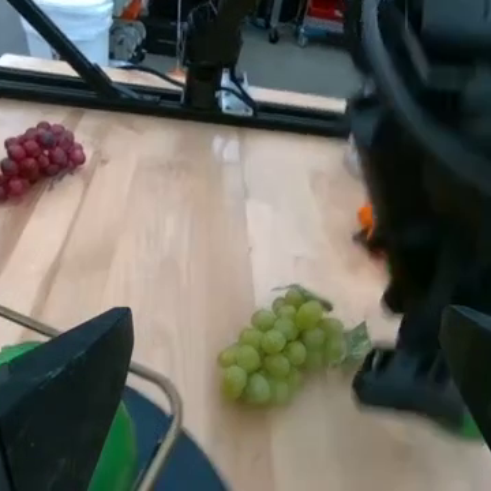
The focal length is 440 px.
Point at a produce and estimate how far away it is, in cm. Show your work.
Location: (45, 156)
Edges: (12, 136), (33, 183)
Apparent size = sqrt((33 - 12)^2 + (183 - 136)^2) = 51 px
True size: about 5.5 cm
Depth = focal length * true size / apparent size = 440 * 5.5 / 51 = 47.5 cm
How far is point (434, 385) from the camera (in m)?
0.221
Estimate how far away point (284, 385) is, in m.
0.328
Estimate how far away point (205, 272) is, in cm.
44.2
